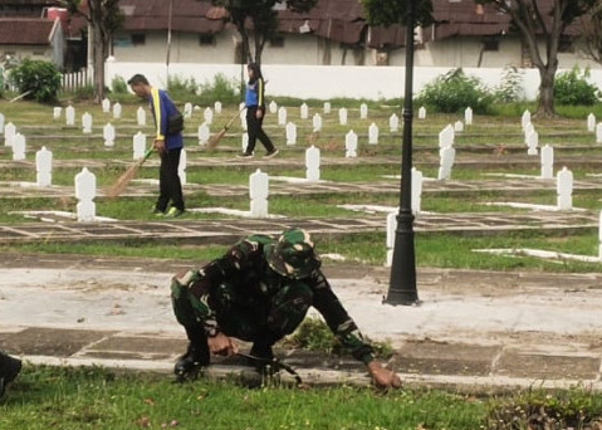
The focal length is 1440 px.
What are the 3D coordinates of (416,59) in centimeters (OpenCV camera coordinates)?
(490, -657, 6088)

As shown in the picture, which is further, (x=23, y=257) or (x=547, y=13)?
(x=547, y=13)

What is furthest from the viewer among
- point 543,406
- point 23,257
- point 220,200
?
point 220,200

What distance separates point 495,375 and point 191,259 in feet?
19.3

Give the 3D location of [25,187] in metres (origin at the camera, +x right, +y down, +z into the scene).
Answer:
(-3.77, -0.37, 19.63)

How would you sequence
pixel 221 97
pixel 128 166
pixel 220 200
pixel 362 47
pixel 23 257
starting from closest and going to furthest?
pixel 23 257
pixel 220 200
pixel 128 166
pixel 221 97
pixel 362 47

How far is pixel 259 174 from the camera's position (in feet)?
54.7

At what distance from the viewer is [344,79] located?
53.9m

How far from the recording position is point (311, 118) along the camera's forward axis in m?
40.2

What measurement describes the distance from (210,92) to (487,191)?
32.7 meters

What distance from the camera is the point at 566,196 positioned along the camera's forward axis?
714 inches

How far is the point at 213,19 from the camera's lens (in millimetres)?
61536

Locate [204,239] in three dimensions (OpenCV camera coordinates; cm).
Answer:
(-98, 25, 1458)

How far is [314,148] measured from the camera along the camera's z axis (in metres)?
21.4

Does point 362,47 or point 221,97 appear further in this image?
point 362,47

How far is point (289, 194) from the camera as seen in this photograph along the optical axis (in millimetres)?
19373

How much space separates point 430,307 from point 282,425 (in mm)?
3704

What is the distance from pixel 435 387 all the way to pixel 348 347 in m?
0.52

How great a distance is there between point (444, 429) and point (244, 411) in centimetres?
103

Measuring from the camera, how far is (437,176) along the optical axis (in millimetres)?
22708

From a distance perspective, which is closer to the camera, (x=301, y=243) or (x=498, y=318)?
(x=301, y=243)

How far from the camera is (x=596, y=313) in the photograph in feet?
33.2

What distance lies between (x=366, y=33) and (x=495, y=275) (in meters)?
49.8
